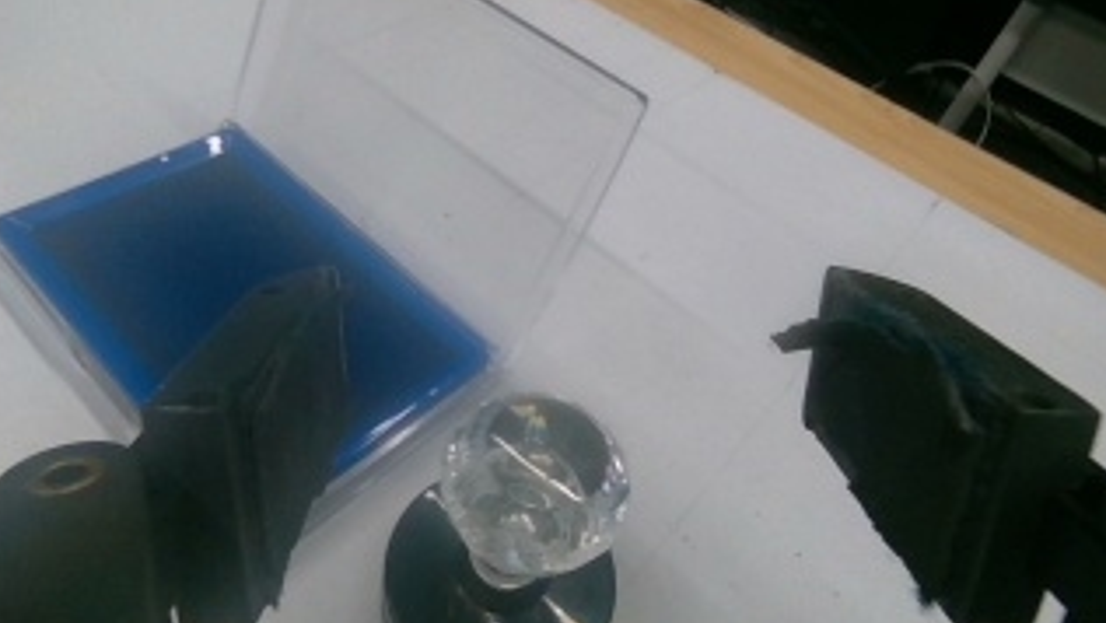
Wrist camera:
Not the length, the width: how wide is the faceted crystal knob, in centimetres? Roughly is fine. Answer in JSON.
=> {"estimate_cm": 3}
